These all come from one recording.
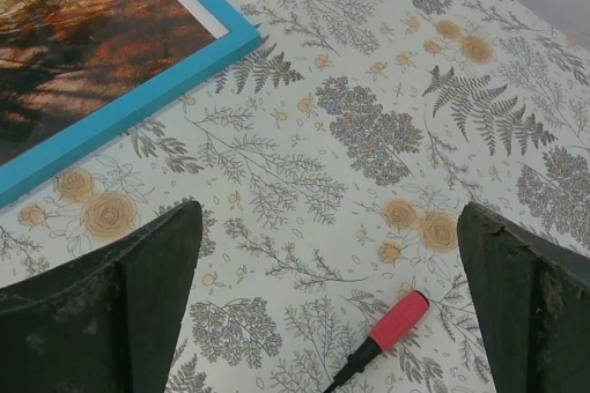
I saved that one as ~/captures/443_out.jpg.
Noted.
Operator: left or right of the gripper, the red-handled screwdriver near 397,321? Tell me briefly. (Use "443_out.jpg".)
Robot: For the red-handled screwdriver near 397,321, it's right.
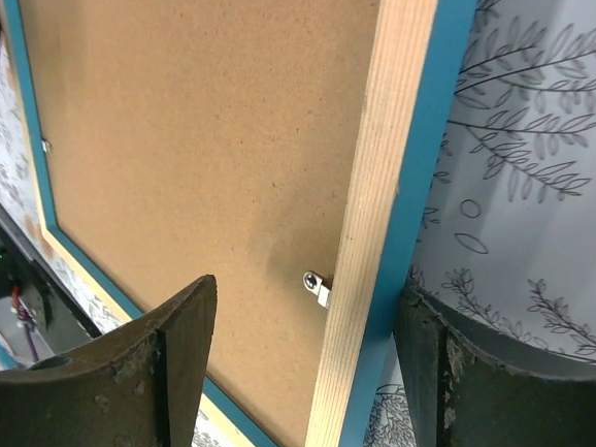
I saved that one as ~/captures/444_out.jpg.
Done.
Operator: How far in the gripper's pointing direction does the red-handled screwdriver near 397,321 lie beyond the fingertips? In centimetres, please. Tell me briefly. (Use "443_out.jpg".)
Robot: 4.6 cm.
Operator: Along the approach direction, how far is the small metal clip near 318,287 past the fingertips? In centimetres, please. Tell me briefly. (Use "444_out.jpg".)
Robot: The small metal clip near 318,287 is 0.9 cm ahead.
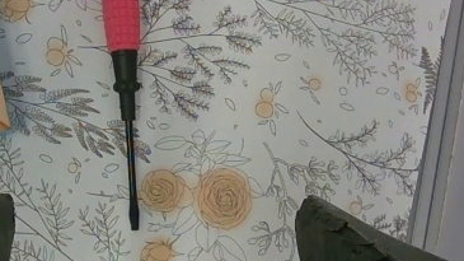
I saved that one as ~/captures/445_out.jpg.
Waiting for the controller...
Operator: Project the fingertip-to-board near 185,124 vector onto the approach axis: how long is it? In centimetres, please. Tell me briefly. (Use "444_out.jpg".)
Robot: The board near 185,124 is 8.9 cm ahead.
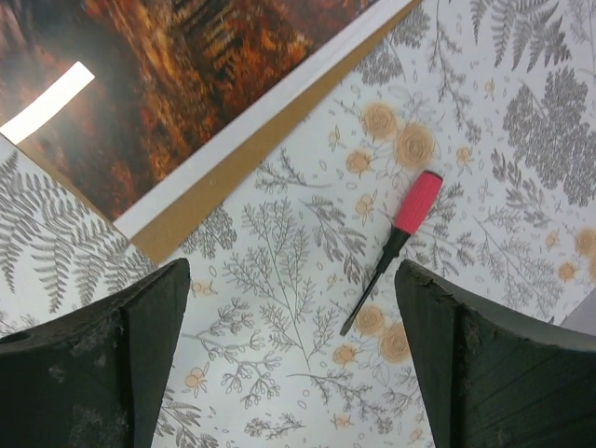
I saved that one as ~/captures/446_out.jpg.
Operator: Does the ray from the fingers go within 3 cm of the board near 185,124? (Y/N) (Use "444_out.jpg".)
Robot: N
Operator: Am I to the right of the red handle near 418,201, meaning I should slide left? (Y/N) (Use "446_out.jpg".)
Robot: N
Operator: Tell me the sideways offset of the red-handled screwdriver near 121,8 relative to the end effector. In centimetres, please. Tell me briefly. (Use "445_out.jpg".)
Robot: 1.9 cm to the left, approximately.
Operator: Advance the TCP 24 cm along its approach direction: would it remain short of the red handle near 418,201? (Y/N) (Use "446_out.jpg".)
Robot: N
